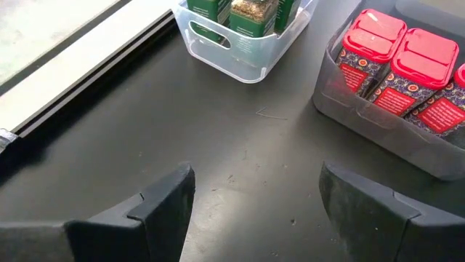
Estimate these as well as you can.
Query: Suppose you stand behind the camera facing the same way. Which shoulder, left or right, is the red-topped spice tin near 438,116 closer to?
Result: right
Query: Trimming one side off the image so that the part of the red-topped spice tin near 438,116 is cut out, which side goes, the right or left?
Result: right
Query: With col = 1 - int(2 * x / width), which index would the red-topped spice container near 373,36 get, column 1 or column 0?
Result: column 0
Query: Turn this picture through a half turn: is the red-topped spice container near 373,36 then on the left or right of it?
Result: left
